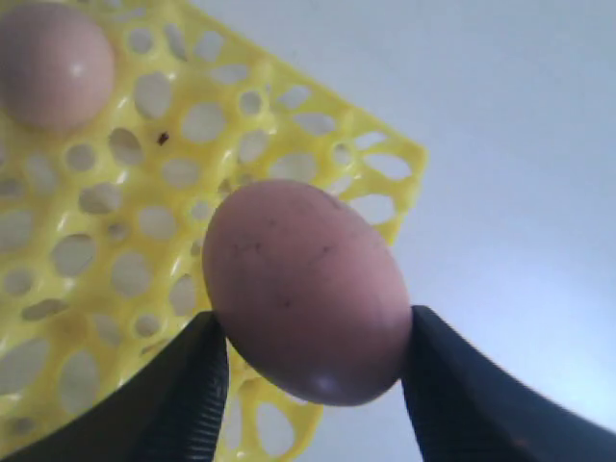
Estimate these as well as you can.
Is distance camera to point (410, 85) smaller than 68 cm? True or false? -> true
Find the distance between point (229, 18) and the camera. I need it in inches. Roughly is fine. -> approx. 9 in
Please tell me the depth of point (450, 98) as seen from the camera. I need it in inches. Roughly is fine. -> approx. 12 in
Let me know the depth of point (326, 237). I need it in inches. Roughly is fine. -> approx. 4 in
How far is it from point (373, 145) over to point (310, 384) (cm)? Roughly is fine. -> approx. 17 cm
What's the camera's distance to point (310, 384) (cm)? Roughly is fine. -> approx. 10 cm
